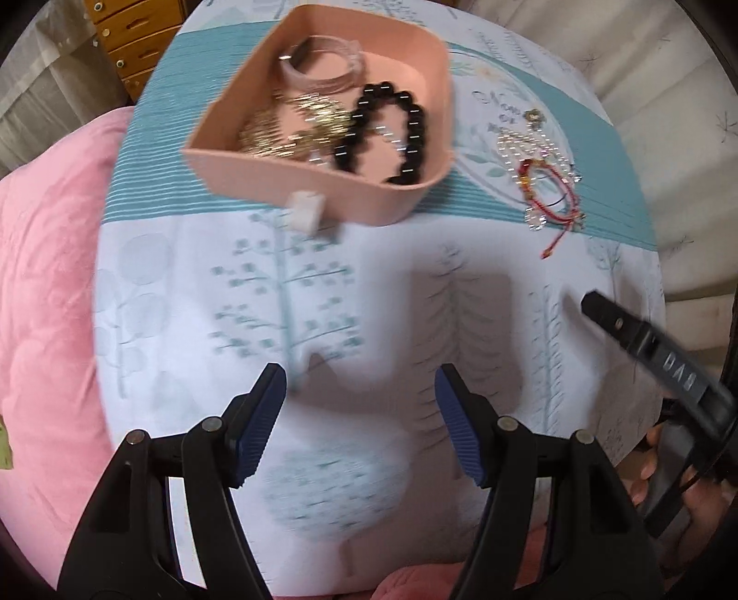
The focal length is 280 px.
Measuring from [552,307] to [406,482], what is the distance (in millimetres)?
169

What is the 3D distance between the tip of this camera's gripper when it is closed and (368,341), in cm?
2.9

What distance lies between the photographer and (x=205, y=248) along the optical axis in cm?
14.7

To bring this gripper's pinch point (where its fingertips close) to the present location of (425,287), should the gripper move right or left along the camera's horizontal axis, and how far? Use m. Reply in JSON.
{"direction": "right", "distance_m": 0.038}

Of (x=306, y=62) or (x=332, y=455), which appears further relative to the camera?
(x=306, y=62)

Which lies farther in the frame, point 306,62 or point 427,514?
point 306,62

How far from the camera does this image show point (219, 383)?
139 millimetres

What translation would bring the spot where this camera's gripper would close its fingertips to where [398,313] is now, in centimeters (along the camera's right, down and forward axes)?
(2.1, -2.1, 3.3)

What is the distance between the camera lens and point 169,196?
5.73 inches

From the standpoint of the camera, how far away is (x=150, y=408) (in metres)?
0.13

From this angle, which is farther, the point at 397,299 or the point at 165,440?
the point at 397,299

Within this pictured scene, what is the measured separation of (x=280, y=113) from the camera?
0.542ft

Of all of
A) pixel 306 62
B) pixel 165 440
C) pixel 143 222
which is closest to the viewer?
pixel 165 440

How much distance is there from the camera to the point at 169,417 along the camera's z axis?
12.9cm

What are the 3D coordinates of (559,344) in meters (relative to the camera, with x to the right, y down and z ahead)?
(0.159, 0.044, 0.186)

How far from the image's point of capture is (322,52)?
179 mm

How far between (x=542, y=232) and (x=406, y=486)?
8.49 inches

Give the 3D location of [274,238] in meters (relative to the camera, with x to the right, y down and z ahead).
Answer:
(-0.050, -0.029, 0.156)

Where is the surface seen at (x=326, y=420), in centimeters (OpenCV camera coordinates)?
(-2.0, 7.4, 14.8)

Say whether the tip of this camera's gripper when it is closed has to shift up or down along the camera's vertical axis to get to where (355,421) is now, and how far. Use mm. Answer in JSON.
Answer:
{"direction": "down", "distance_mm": 41}

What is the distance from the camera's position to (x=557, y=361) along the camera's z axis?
0.18m

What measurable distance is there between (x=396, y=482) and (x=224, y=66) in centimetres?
34.4

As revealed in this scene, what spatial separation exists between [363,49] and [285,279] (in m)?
0.21

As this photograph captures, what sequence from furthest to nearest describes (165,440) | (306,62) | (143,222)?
(306,62), (143,222), (165,440)

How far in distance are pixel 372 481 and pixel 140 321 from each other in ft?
0.57

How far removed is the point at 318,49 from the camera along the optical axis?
176 millimetres

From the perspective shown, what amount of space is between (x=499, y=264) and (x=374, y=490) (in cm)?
17.3
